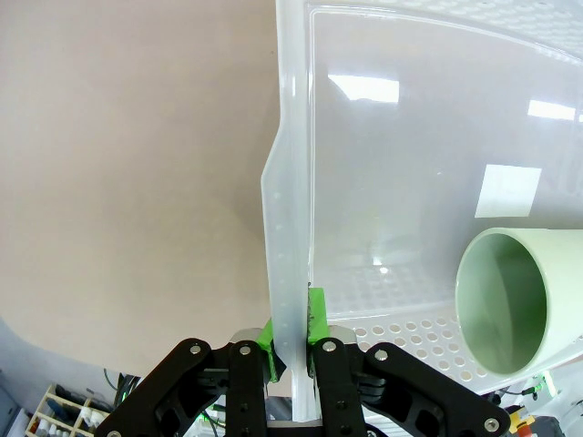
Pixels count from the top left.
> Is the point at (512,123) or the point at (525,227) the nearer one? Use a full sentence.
Looking at the point at (512,123) and the point at (525,227), the camera sits closer to the point at (512,123).
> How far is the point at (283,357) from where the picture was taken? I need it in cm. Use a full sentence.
Seen from the camera, the point at (283,357) lies at a depth of 11.6cm.
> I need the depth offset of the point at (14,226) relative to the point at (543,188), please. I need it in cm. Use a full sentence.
The front-to-back separation from the point at (543,188) back to the point at (14,226) is 4.6cm.
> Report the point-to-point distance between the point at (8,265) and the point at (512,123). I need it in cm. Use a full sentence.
Taking depth into account, the point at (8,265) and the point at (512,123) are 46.6cm apart.
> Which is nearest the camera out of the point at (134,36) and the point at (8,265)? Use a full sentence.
In the depth comparison of the point at (134,36) and the point at (8,265), the closer one is the point at (134,36).
